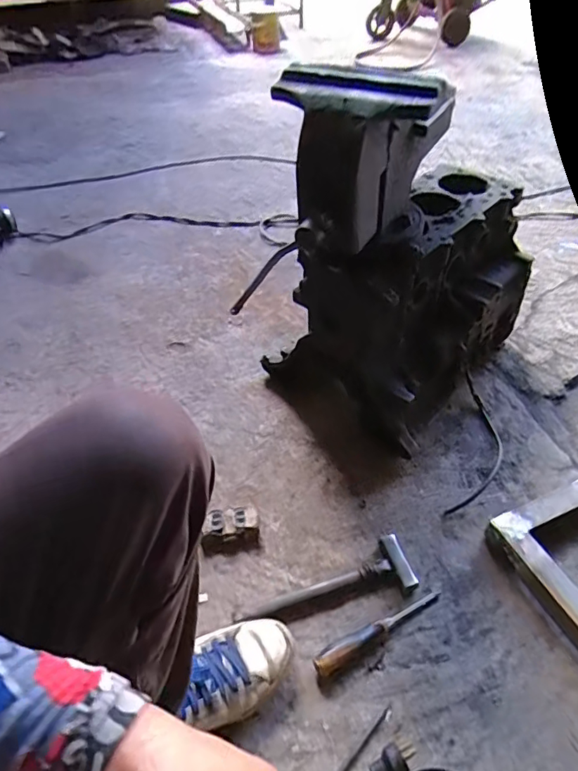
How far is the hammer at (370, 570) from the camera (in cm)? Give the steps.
Opposite edges: (241, 621), (391, 534)
True size parallel to the image plane ≈ 24.4 cm
Apparent size = √((391 - 241)² + (621 - 534)²) = 173 px
Focal length ≈ 510 px
Distance from the camera = focal length · true size / apparent size = 510 · 24.4 / 173 = 71.9 cm
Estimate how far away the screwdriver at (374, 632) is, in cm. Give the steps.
Opposite edges: (316, 672), (438, 591)
True size parallel to the image plane ≈ 19.6 cm
Apparent size = √((438 - 316)² + (672 - 591)²) = 146 px
Distance from the camera = focal length · true size / apparent size = 510 · 19.6 / 146 = 68.5 cm
